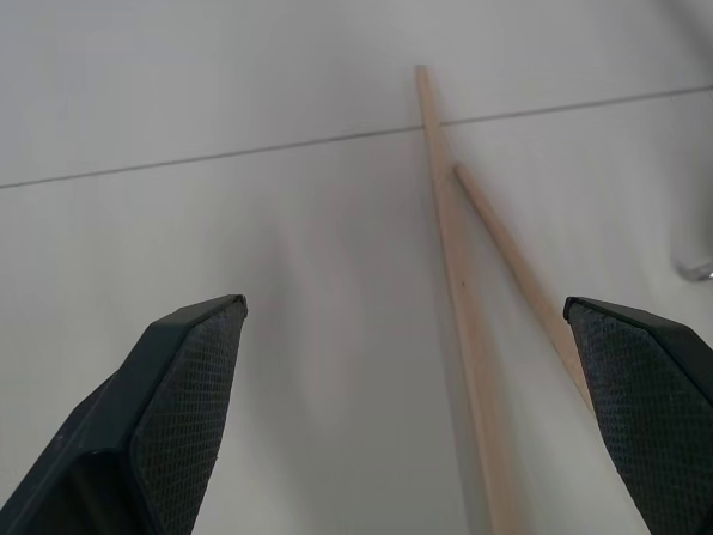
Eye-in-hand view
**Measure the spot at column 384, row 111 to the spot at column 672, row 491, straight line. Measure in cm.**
16.9

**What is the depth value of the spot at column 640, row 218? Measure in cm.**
17.9

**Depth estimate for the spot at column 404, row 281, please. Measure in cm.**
17.0

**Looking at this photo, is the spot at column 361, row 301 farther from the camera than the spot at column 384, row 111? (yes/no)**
no

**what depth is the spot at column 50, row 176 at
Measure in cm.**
18.7

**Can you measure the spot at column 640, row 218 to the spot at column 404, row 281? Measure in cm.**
9.5

